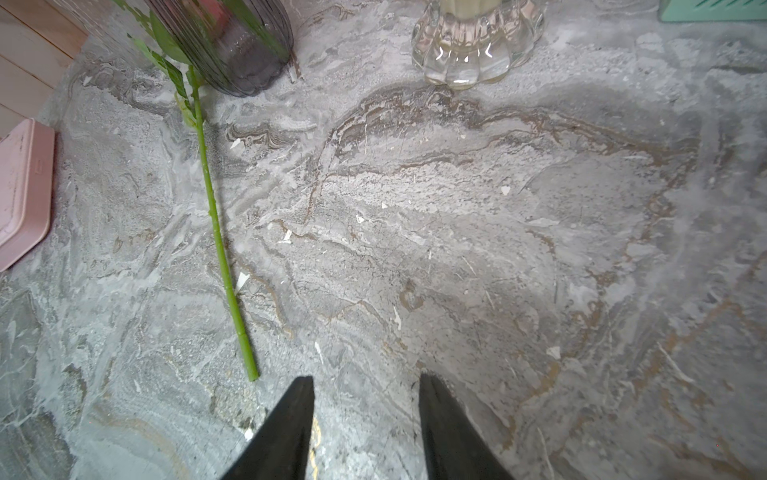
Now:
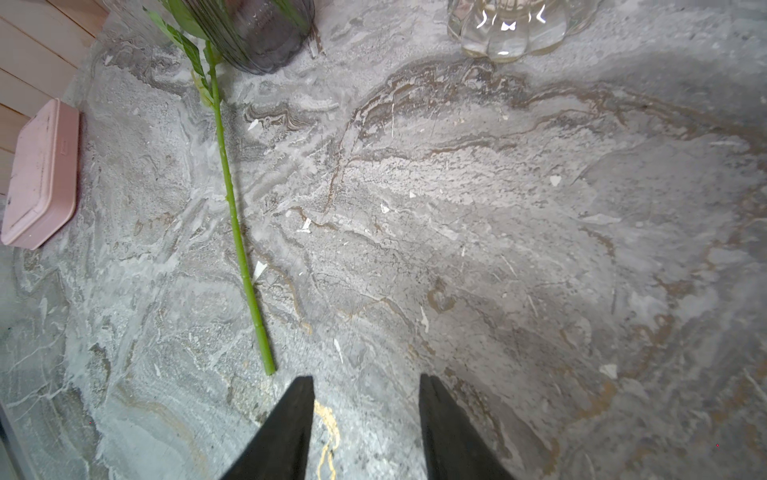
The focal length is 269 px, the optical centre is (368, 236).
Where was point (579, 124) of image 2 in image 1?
[523, 142]
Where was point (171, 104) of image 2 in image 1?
[152, 124]
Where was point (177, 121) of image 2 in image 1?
[159, 140]
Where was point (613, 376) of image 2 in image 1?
[557, 356]
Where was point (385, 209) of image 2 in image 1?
[360, 219]
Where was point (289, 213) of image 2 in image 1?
[271, 225]
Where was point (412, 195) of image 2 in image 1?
[384, 205]
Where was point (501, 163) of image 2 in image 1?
[460, 176]
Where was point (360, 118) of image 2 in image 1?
[336, 137]
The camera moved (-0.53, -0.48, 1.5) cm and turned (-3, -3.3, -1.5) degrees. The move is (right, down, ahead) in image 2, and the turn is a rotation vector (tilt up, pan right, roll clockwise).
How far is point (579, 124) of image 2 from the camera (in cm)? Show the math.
In image 1: (523, 142)
Lens distortion: small
Without the rotation = (523, 142) rotated by (3, 3.3, 1.5) degrees = (551, 127)
Shift in x = 551 − 579 = -28 px
Pixels from centre = 551 − 368 = 183 px
Depth = (focal length × move right − pixels from centre × move ahead) ÷ shift = (269 × (-0.53) − 183 × 1.5) ÷ (-28) = (-142.57 − 274.5) ÷ (-28) = -417.07 ÷ (-28) = 14.9 cm
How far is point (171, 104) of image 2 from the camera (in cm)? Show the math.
In image 1: (152, 124)
Lens distortion: small, but non-square pixels can throw off triangulation
Depth by eye ≈ 31.9 cm
